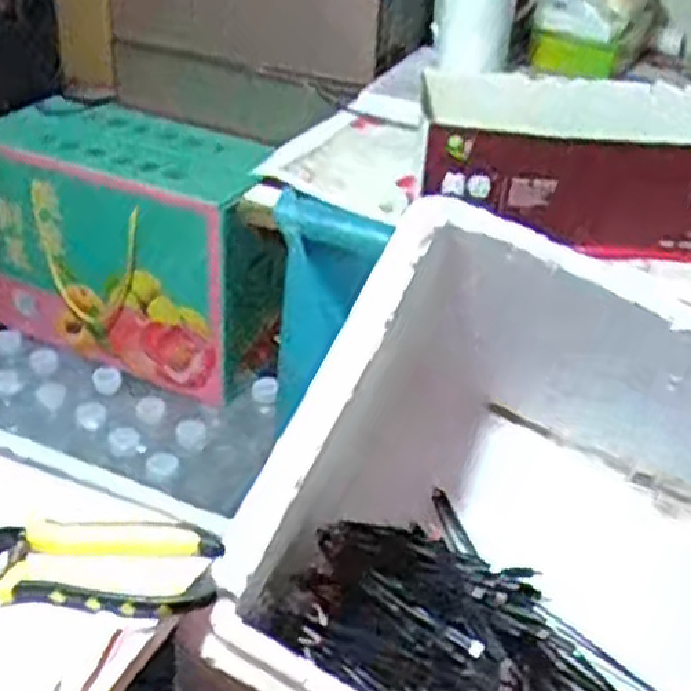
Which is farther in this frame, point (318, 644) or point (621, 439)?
point (621, 439)

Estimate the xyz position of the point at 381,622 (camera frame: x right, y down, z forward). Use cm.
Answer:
(2.3, 17.2, 63.8)

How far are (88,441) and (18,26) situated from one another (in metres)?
0.431

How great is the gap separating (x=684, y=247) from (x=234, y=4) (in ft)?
1.757

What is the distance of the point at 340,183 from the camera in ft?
2.813

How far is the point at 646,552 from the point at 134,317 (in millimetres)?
570

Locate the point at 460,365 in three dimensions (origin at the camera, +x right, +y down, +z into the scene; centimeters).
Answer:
(8.6, 1.5, 78.0)

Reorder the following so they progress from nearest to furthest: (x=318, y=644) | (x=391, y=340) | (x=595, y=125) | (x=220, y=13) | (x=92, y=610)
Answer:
1. (x=92, y=610)
2. (x=318, y=644)
3. (x=391, y=340)
4. (x=595, y=125)
5. (x=220, y=13)

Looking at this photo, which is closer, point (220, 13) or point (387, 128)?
point (387, 128)

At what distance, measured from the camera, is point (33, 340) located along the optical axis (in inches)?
46.24

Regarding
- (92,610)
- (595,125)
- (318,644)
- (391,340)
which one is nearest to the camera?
(92,610)

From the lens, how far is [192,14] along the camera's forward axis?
1.079m

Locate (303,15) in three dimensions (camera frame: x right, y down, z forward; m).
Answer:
(-0.041, -0.324, 1.038)

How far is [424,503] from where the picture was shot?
0.828 meters

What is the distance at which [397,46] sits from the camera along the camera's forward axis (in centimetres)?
106.3

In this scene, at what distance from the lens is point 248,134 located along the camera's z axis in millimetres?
1074

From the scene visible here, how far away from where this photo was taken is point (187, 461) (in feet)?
3.565

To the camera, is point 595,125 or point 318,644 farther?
point 595,125

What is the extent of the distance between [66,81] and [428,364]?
0.635 m

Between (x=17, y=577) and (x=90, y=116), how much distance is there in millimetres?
704

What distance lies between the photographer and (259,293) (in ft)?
3.403

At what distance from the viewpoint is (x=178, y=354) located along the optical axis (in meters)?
1.086

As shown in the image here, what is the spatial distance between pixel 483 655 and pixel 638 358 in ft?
0.749
